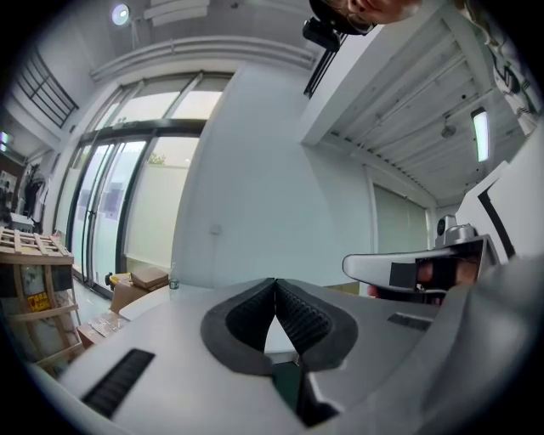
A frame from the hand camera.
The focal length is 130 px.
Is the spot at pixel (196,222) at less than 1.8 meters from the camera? yes
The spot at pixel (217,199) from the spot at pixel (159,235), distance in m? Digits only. 0.90
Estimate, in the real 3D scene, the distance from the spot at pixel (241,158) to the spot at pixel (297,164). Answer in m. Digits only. 0.61
